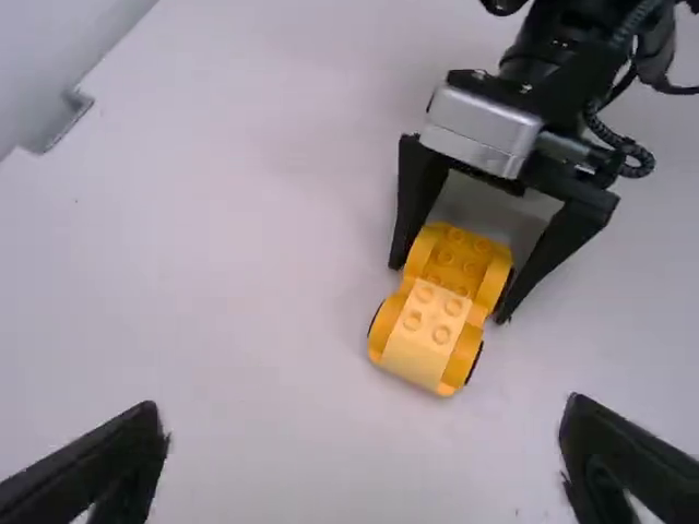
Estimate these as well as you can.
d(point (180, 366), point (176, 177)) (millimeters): 145
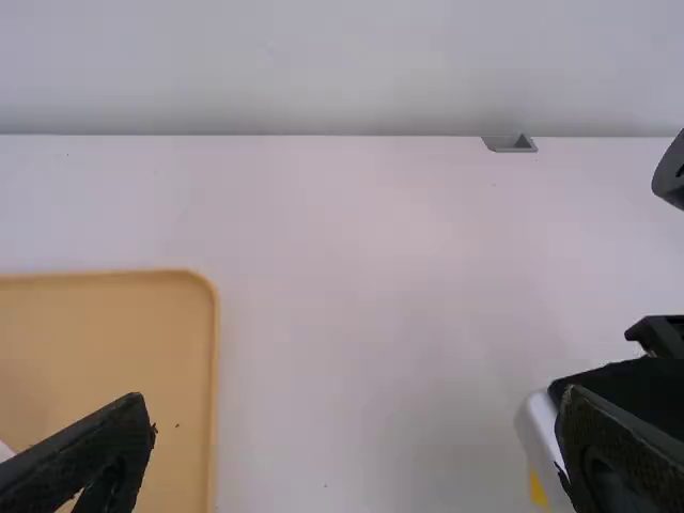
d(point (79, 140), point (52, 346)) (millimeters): 228
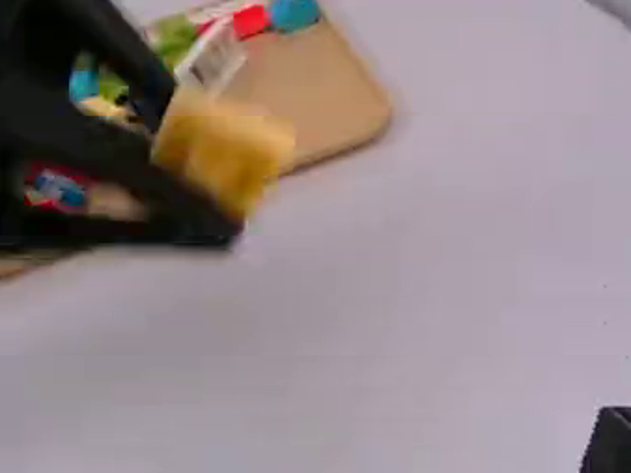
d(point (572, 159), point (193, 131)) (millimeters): 339
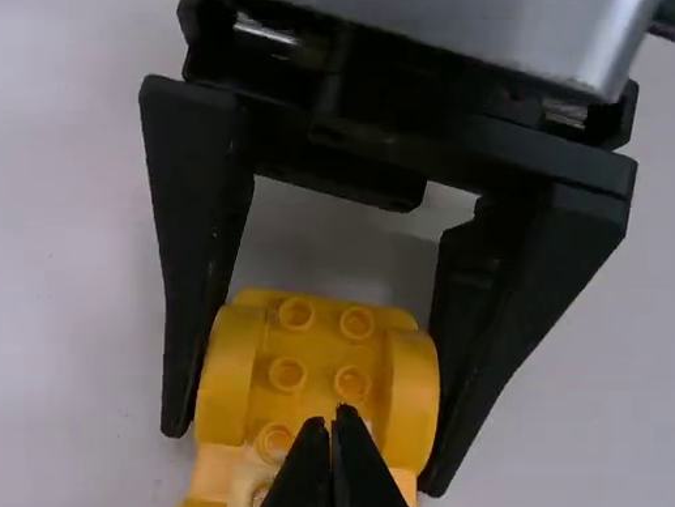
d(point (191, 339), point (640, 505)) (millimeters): 130
